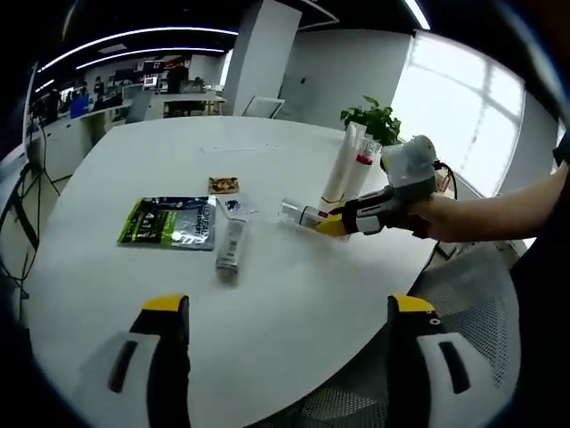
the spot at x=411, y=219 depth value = 0.208 m
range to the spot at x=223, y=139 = 0.611 m
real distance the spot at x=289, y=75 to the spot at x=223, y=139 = 3.531 m
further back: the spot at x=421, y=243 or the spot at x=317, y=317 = the spot at x=421, y=243
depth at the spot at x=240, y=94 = 2.338 m
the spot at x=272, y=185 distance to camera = 0.420 m
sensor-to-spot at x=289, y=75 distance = 3.060 m
